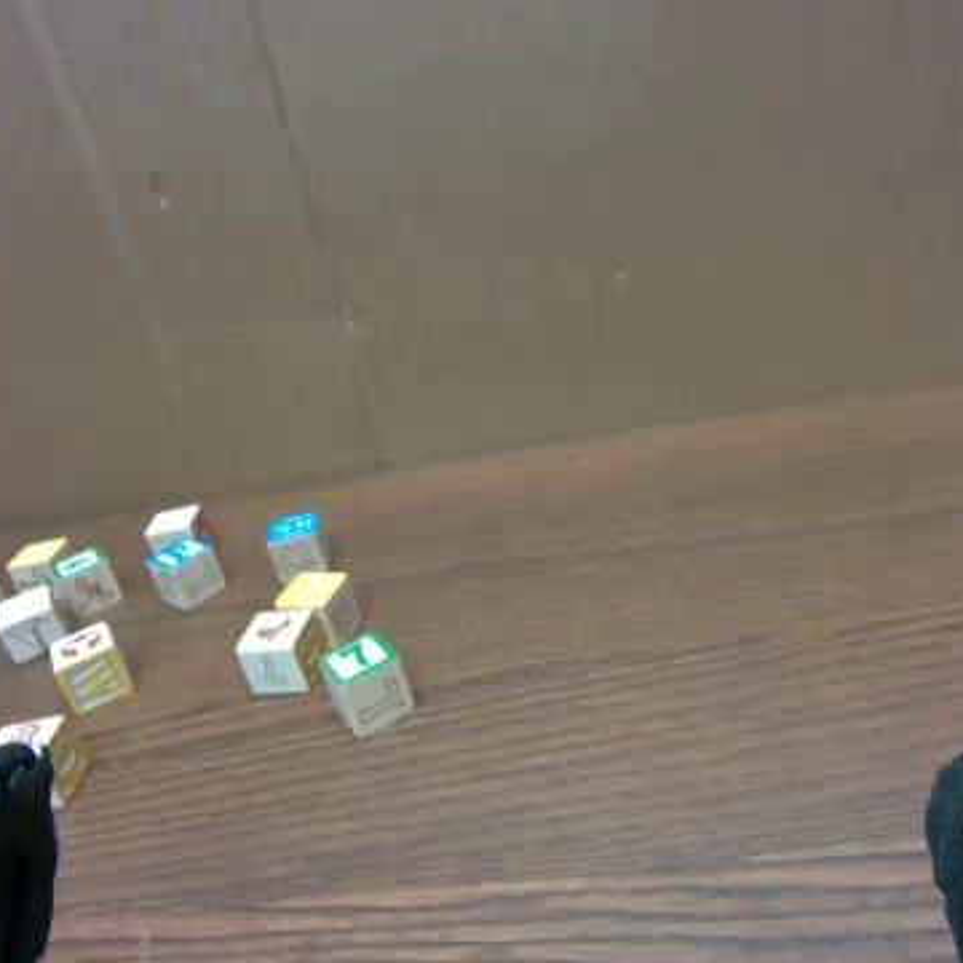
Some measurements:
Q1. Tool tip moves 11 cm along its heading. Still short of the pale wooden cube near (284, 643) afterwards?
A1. yes

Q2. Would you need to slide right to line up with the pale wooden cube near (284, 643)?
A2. no

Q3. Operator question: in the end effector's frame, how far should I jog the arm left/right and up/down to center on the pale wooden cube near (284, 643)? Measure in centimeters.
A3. left by 11.3, down by 17.3

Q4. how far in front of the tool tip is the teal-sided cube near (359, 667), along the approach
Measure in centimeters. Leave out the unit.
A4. 24.2

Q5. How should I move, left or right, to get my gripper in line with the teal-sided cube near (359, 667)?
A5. left

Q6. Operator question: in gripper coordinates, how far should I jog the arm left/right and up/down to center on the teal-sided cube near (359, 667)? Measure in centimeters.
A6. left by 7.1, down by 16.4

